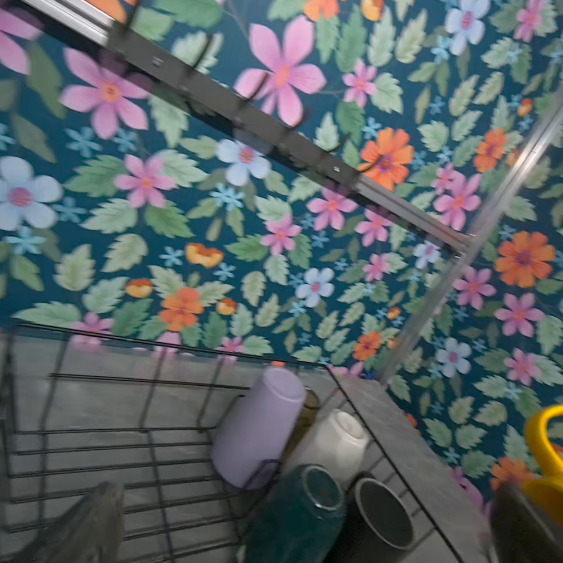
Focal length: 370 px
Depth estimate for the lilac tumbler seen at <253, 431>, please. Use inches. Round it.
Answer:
18 in
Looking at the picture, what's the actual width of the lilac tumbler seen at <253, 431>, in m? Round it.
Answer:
0.08 m
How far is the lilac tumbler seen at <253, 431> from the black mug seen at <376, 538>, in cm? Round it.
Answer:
17 cm
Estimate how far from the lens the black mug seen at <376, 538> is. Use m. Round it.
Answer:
0.38 m
